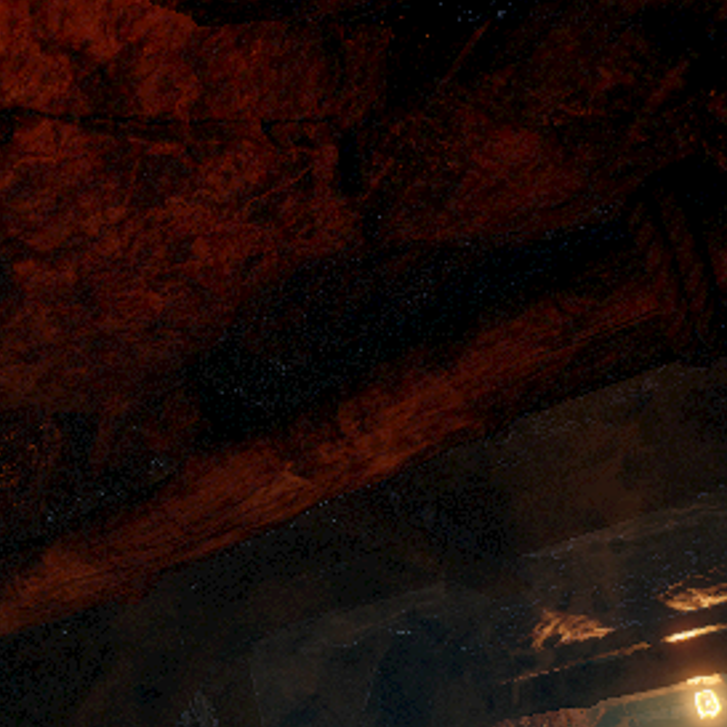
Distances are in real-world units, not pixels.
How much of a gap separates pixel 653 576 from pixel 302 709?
322 cm

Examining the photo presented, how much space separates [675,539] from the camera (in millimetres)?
6994

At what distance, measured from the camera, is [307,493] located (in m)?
2.79

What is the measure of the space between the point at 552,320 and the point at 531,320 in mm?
54

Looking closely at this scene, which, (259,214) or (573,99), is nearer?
(573,99)

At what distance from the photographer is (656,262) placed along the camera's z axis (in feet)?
7.63

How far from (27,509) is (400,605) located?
4142mm

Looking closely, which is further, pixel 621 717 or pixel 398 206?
pixel 621 717

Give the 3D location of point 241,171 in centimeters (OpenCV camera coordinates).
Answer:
(-38, -55, 269)

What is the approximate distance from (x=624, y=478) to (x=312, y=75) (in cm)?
317

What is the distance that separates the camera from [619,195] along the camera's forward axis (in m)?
2.68

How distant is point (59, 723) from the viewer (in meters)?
4.13

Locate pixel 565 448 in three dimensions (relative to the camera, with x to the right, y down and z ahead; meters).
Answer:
(1.03, 0.49, 4.79)

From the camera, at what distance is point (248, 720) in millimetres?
5743

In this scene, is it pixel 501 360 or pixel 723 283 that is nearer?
pixel 723 283

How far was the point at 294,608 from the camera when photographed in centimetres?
556

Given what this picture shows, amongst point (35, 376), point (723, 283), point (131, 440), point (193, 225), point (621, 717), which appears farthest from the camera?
point (621, 717)

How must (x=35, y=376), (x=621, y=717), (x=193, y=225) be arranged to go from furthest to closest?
(x=621, y=717)
(x=35, y=376)
(x=193, y=225)

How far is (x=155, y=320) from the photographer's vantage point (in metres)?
3.19

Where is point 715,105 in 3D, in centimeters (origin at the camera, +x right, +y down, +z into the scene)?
(81, -59, 247)

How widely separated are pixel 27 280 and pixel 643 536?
521 cm

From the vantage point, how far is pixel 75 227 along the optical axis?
9.04 ft

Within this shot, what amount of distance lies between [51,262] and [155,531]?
0.99m
